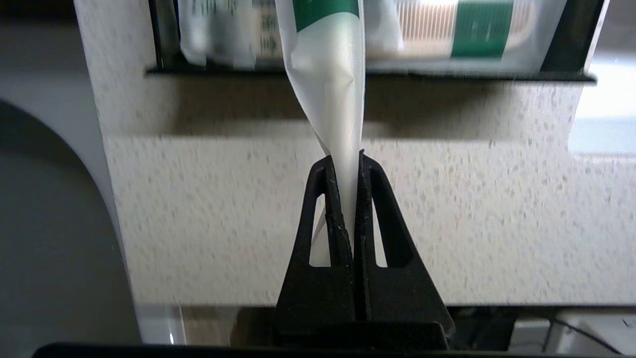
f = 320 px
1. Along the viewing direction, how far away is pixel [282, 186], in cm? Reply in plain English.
The estimated depth of pixel [282, 186] from the camera is 22.5 cm.
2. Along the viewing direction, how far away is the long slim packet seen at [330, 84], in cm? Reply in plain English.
The estimated depth of the long slim packet seen at [330, 84] from the camera is 11.6 cm.
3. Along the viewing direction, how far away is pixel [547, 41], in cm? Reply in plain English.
The estimated depth of pixel [547, 41] from the camera is 17.0 cm.
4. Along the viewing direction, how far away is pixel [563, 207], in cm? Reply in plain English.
The estimated depth of pixel [563, 207] from the camera is 24.0 cm.
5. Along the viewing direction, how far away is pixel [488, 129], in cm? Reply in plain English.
The estimated depth of pixel [488, 129] from the camera is 21.8 cm.
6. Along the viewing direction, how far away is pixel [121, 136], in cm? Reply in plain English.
The estimated depth of pixel [121, 136] from the camera is 21.0 cm.
